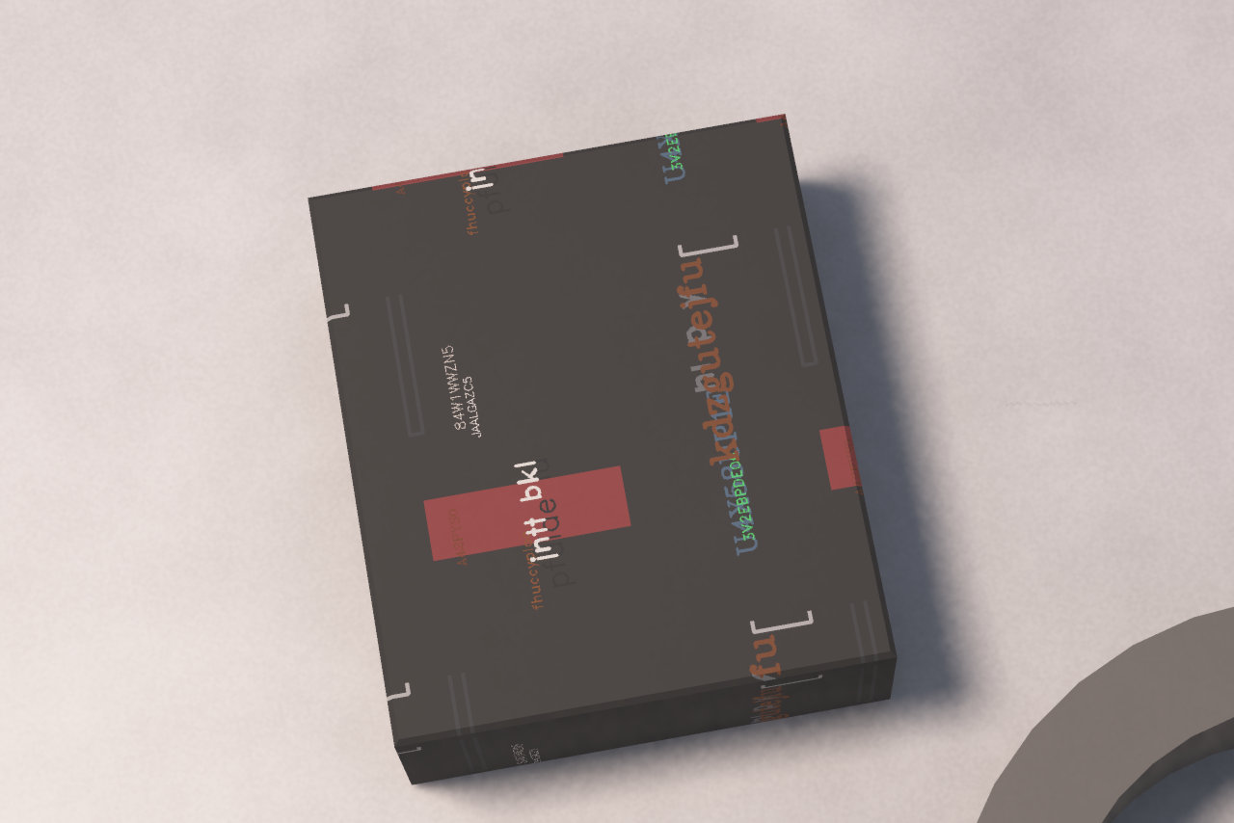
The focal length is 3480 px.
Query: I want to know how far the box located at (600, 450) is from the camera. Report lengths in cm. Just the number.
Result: 48.3
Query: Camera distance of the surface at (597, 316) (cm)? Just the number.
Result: 48.9
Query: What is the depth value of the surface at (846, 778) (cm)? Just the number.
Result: 49.4
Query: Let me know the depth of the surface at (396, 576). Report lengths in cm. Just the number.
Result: 47.8
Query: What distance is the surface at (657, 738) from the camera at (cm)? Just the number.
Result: 49.5
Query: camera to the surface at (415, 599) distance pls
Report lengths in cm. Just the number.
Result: 47.7
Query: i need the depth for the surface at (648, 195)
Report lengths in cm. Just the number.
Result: 49.4
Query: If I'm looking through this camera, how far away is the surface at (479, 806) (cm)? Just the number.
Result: 49.5
